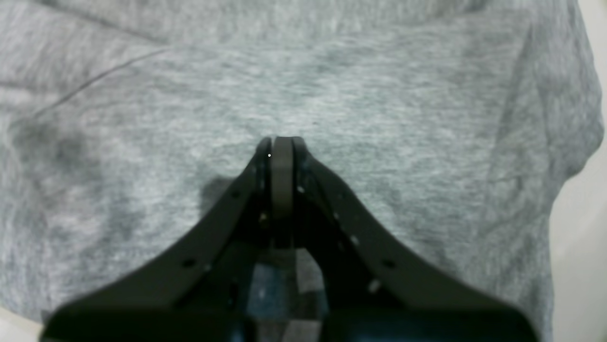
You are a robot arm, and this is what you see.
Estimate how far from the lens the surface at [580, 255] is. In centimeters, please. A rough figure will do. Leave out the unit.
15

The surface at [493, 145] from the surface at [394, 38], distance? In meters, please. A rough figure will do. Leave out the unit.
0.07

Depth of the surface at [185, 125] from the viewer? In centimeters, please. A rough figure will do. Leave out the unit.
11

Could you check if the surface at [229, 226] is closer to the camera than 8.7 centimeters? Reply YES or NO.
YES

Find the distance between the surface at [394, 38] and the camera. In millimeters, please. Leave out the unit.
126

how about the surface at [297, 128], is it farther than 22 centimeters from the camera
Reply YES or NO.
NO

